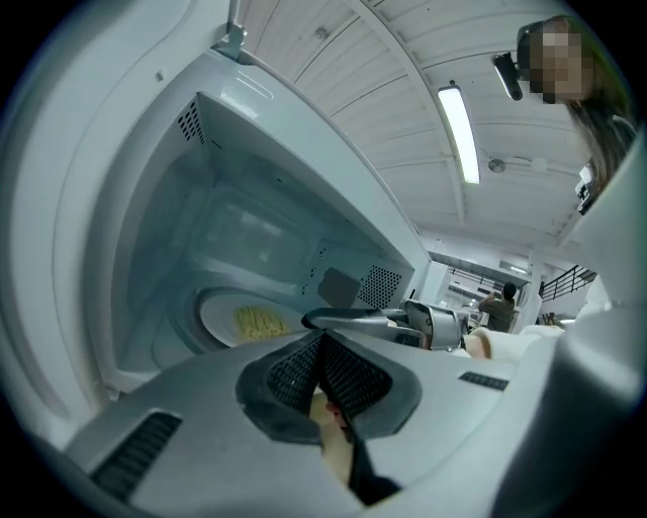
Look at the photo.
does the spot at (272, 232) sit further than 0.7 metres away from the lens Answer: no
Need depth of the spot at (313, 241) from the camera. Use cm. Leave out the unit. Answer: 38.4
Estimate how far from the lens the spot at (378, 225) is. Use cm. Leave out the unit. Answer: 13.1
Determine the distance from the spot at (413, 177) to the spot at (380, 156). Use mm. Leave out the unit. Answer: 667
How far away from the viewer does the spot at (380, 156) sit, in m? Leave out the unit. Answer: 2.148
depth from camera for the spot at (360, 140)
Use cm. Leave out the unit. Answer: 200.7
